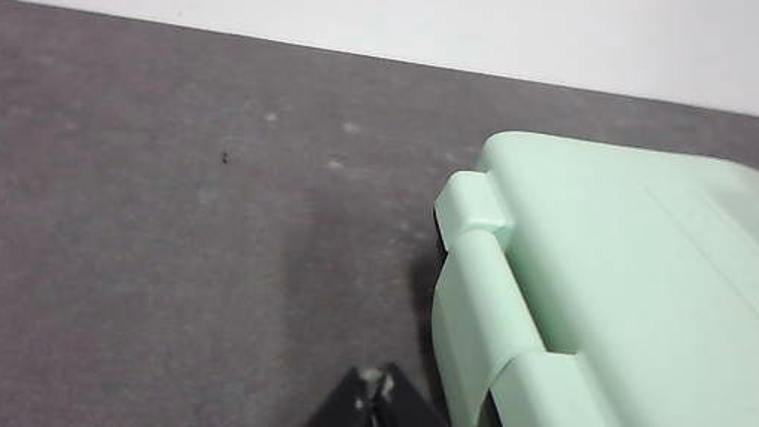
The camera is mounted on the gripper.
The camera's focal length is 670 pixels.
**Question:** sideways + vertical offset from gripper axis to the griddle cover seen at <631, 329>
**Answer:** right by 8.3 centimeters and down by 3.6 centimeters

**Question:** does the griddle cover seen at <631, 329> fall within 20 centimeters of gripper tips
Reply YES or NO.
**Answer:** YES

